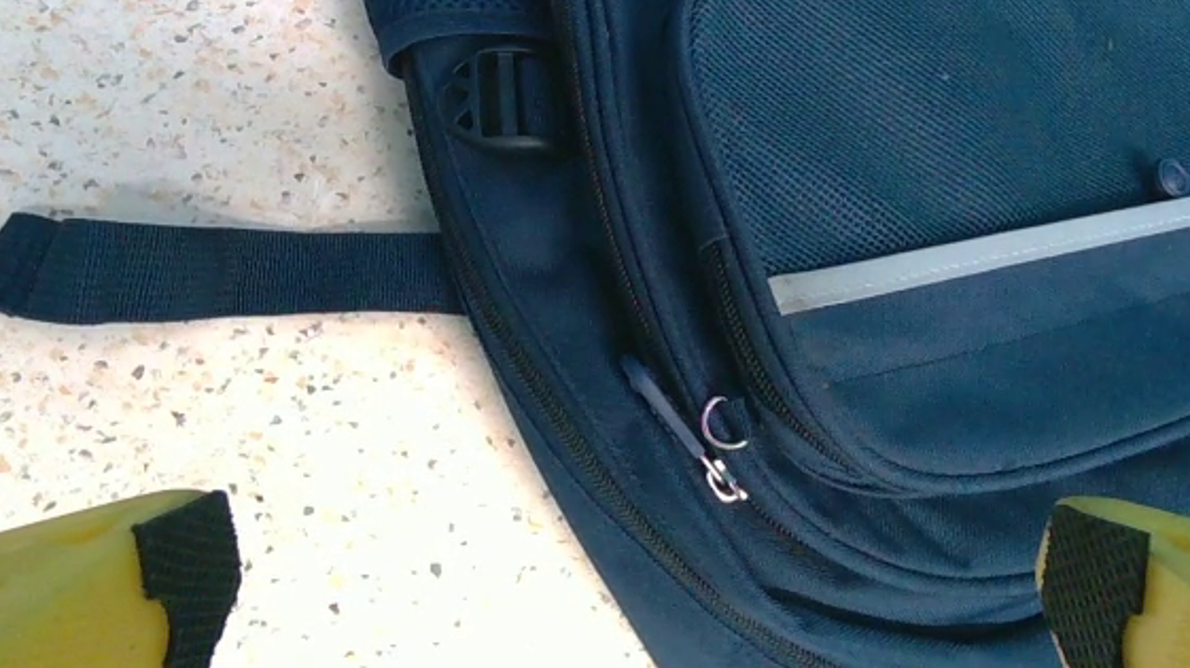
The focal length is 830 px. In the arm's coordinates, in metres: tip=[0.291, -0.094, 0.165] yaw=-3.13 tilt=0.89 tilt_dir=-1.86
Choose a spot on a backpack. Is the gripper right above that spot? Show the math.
Backpack: at (894, 151)
Spot straight below the gripper: (437, 553)
Offset right in the picture ~ 0.110 m
Offset up in the picture ~ 0.109 m
Picture right, in the arm's axes = (cos(yaw), sin(yaw)) = (cos(-3.13), sin(-3.13)) = (-1.000, -0.012)
Picture up, in the arm's axes = (-sin(yaw), cos(yaw)) = (0.012, -1.000)
Move = offset right * picture right + offset up * picture up = 0.110 * (-1.000, -0.012) + 0.109 * (0.012, -1.000) = (-0.109, -0.110) m
Target = tip + move = (0.291, -0.094) + (-0.109, -0.110) = (0.182, -0.204) m
Length of the move = sqrt((-0.109)**2 + (-0.110)**2) = 0.155 m
Lined up (within 0.02 m)? 0.155 >= 0.02, so no
